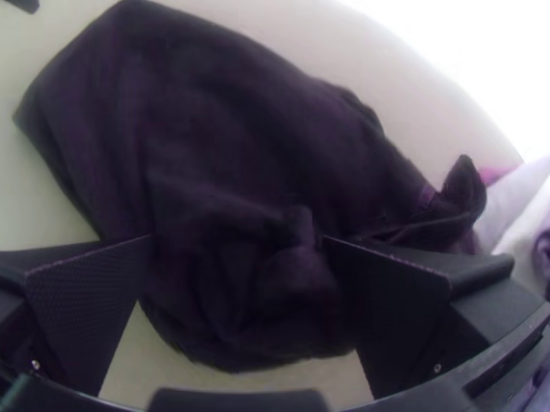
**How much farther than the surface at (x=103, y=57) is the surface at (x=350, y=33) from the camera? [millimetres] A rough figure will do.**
93mm.

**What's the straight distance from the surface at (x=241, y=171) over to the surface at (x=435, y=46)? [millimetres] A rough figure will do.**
328mm.

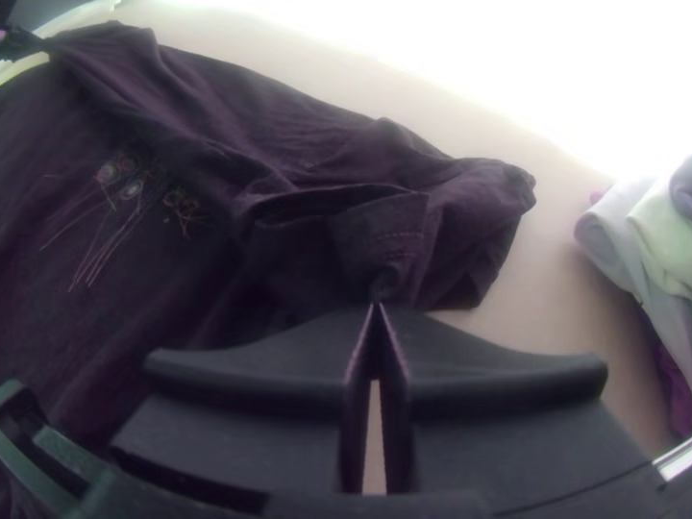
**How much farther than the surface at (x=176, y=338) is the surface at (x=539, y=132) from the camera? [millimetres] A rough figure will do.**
163mm.

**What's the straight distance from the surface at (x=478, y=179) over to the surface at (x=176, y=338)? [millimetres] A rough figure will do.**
193mm.

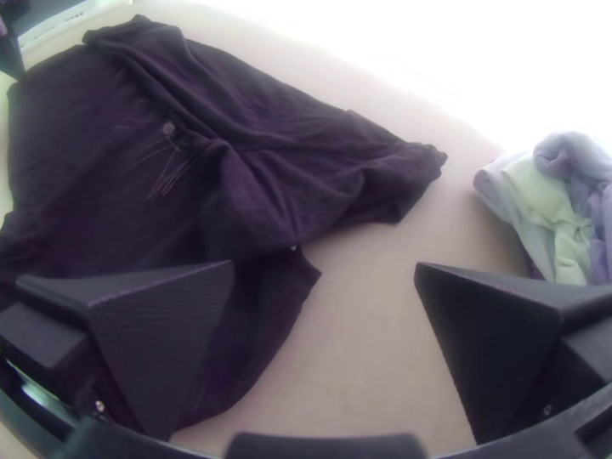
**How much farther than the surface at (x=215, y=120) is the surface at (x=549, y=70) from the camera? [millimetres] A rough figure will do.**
112mm.

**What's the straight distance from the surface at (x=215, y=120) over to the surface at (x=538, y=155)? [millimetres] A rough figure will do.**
332mm.

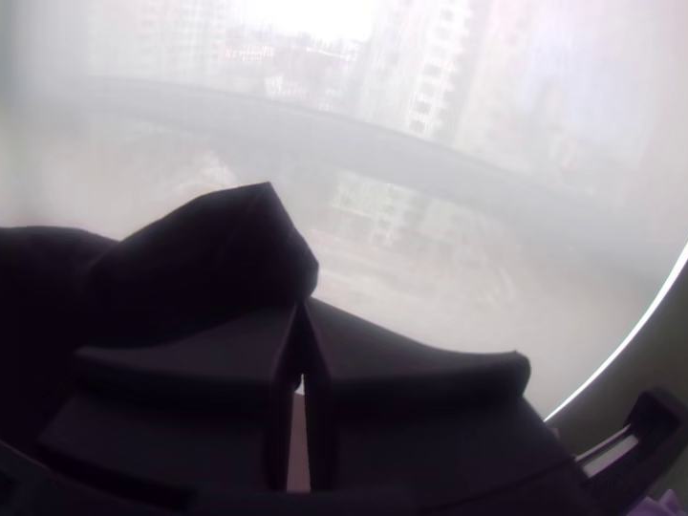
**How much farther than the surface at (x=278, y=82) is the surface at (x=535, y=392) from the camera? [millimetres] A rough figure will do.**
218mm.

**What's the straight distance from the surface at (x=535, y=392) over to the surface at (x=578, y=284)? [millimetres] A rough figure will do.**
279mm.

